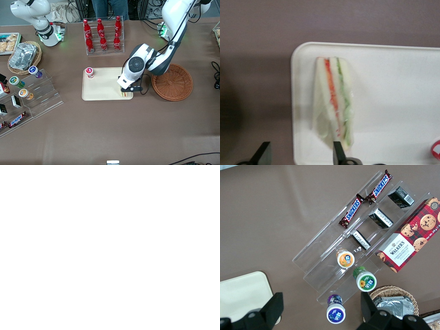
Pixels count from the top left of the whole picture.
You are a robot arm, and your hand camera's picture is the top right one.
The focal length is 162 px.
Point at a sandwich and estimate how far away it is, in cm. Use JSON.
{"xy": [334, 101], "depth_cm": 24.5}
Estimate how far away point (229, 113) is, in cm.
31.3
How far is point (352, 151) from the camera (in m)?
0.35
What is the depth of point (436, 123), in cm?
32.4
